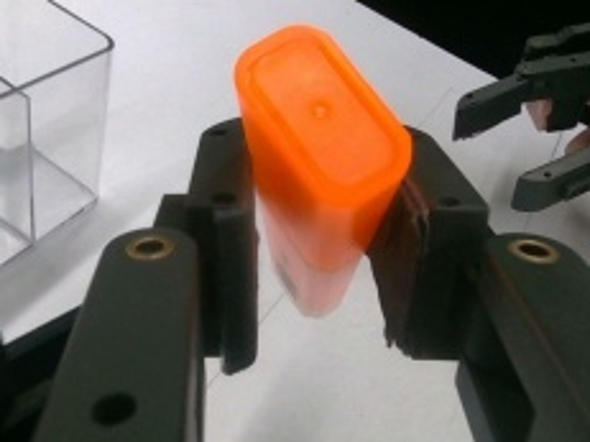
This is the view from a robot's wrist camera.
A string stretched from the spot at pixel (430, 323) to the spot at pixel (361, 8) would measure 47 cm.
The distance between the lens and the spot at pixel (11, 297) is 22 cm.
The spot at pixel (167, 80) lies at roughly 34 cm from the camera.
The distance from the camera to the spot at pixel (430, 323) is 9 cm.
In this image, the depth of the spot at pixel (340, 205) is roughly 9 cm.
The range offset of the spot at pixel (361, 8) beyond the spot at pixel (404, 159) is 42 cm.
